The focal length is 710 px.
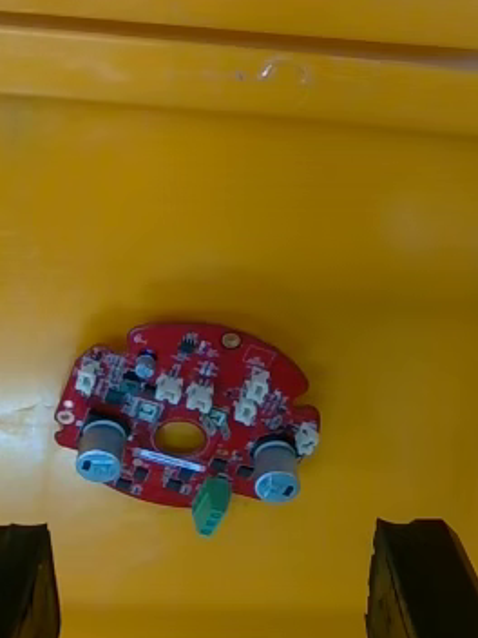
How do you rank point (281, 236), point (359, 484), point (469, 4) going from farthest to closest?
1. point (359, 484)
2. point (281, 236)
3. point (469, 4)

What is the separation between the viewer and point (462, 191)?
0.234 meters

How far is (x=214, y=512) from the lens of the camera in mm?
271

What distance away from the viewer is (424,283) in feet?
0.821

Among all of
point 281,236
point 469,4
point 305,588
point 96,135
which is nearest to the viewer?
point 469,4

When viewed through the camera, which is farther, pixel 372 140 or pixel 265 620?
pixel 265 620

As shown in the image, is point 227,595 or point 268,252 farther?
point 227,595

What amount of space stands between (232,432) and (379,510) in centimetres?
7.9

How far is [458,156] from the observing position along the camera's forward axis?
228 mm

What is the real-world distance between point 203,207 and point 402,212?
6.6cm

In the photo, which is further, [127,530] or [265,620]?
[265,620]

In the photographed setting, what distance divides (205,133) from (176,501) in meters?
0.144

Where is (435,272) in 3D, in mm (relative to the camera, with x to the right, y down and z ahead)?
(68, -16, 249)

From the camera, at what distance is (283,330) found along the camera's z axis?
0.837 ft

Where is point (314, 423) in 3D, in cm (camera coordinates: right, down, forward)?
(2.6, 3.6, 26.1)

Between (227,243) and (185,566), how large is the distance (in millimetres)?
144

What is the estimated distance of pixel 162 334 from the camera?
9.40 inches

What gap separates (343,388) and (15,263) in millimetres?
125

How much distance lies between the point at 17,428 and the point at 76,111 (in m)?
0.121

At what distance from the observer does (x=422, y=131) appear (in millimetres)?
221

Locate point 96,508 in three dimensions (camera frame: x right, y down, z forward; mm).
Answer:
(-55, 72, 288)

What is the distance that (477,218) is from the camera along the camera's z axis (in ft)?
0.786

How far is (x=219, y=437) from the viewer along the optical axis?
0.262 metres
